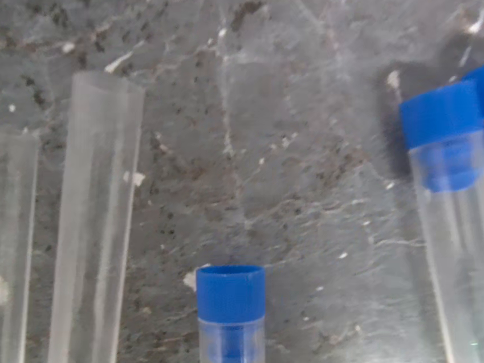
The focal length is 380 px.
length estimate for the blue stopper @ 438,117 (inches) = 0.8
the blue stopper @ 438,117 z distance from camera (inches) = 3.3
